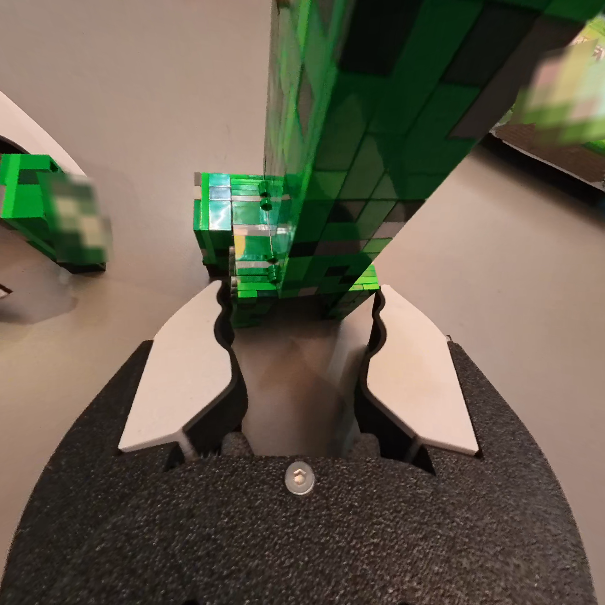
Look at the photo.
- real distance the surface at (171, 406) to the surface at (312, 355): 9.4 cm
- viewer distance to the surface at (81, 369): 12.7 cm
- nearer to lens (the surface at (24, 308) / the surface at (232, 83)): the surface at (24, 308)
